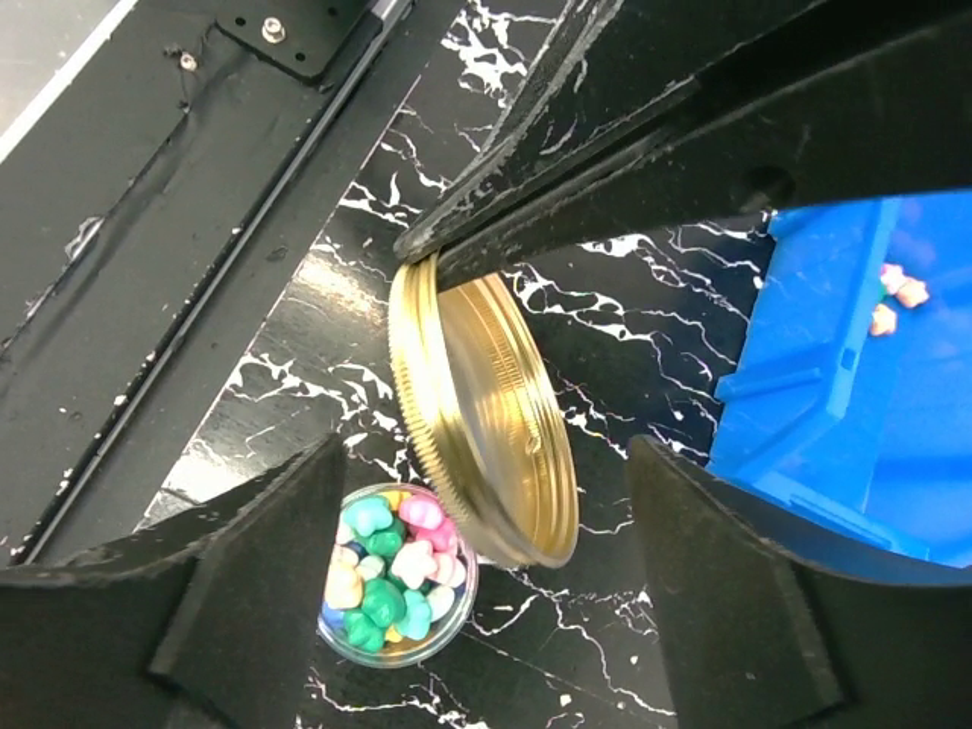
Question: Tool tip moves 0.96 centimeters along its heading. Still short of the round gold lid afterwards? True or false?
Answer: True

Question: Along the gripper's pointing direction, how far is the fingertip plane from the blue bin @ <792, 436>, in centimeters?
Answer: 9.2 centimeters

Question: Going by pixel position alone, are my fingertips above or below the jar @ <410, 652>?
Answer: Above

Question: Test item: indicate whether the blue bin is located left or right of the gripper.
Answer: Right

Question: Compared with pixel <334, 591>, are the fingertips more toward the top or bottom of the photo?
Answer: Top

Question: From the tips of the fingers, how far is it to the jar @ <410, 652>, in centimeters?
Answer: 17.8 centimeters

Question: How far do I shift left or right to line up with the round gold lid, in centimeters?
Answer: Right: 0.8 centimeters

